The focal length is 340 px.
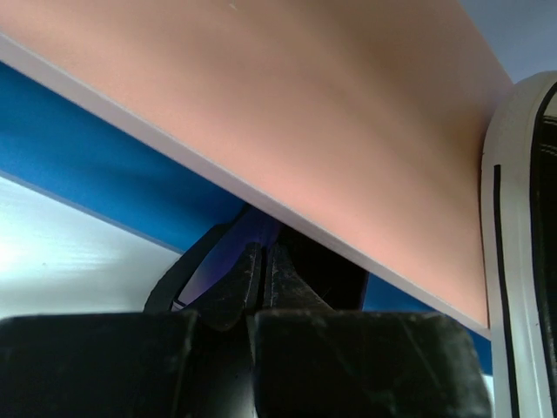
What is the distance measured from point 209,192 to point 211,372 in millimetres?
190

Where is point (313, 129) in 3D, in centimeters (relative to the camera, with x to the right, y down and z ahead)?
(1.2, -3.0, 12.1)

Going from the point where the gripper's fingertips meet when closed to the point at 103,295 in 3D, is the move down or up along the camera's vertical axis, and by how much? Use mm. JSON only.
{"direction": "down", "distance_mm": 31}

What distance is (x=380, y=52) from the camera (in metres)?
0.154

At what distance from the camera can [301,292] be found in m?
0.090

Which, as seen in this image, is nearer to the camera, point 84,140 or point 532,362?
point 532,362

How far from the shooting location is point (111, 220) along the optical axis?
0.198m

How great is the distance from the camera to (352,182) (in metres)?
0.129

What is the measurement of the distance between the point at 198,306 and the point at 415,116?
0.138 m

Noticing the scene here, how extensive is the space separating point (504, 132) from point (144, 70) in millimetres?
199

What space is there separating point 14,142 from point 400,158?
191 mm

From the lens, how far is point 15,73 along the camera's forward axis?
178 millimetres

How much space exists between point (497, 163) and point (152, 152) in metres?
0.206

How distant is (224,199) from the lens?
0.787 ft

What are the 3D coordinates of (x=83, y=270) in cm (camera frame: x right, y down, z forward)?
(-11.2, 3.2, 19.2)

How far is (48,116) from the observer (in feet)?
0.602

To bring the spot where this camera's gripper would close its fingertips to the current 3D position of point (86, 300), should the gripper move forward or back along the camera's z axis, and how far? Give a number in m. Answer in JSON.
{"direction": "forward", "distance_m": 0.041}

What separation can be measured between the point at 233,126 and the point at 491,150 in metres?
0.169

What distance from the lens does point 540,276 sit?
163mm

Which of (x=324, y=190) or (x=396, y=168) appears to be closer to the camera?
(x=324, y=190)

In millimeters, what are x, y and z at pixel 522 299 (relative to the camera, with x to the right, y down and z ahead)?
(119, 42, 166)

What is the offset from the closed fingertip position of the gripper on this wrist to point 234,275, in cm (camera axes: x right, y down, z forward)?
(-0.8, 0.3, -4.5)

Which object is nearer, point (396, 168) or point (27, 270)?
point (396, 168)

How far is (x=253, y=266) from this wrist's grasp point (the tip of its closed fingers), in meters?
0.038

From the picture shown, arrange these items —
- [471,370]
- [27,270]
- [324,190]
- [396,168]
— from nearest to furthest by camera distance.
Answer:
[471,370] < [324,190] < [396,168] < [27,270]

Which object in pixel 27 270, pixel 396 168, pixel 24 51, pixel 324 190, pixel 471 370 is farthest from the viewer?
pixel 27 270

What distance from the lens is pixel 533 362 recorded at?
15.5cm
